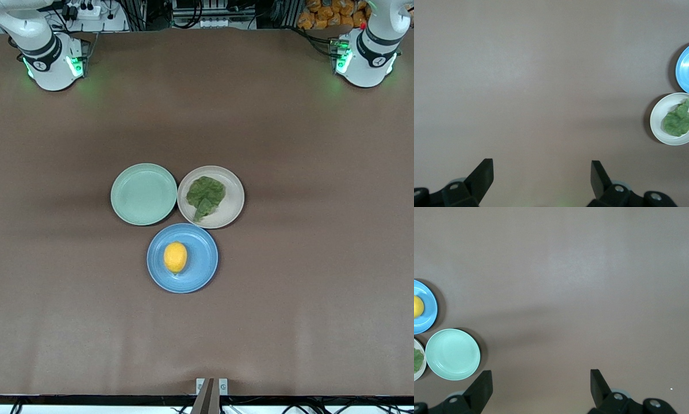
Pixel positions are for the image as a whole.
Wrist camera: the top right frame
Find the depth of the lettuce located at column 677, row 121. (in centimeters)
61.2 centimeters.

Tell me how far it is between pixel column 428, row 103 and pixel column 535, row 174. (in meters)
Roughly 0.506 meters.

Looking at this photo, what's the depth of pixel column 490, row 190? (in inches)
About 27.3 inches.

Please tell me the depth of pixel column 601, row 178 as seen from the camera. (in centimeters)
12.0 centimeters, roughly.

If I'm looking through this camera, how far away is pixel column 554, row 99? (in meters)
About 0.631 meters from the camera.

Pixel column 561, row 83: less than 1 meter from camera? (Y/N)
Y.

